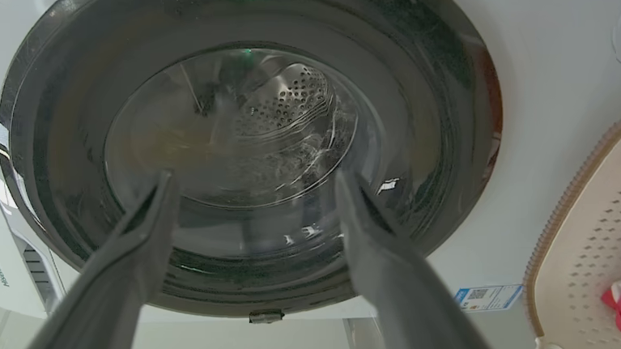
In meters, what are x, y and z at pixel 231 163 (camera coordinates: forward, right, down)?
(0.485, -0.099, -0.014)

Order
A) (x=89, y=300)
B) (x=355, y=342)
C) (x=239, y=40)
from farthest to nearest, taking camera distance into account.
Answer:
1. (x=355, y=342)
2. (x=239, y=40)
3. (x=89, y=300)

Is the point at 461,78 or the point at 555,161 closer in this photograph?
the point at 461,78

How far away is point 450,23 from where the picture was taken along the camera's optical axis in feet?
1.114

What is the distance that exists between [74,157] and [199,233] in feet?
0.668

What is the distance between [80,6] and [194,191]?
0.879 feet

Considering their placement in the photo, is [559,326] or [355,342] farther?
[355,342]

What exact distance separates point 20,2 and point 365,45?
0.970 feet

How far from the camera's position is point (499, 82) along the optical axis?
43.4cm

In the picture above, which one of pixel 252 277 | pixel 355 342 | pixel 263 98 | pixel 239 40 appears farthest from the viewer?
pixel 355 342

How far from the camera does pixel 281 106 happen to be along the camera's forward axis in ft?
1.469

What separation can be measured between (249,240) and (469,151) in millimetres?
293

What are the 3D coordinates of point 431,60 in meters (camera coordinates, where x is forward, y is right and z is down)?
(0.357, 0.101, -0.098)

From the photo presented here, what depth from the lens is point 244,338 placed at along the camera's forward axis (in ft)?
4.484

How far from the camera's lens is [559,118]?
1.578 ft

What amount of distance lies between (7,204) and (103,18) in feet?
0.929

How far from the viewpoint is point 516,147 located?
1.627 feet

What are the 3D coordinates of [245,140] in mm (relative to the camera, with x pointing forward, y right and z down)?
(469, -78, -41)

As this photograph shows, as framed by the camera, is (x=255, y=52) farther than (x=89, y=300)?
Yes

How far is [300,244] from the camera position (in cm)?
54.8

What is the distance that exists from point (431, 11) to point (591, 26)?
20.1 centimetres

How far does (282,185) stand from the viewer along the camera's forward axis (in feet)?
1.708

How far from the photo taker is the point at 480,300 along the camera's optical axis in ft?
2.289
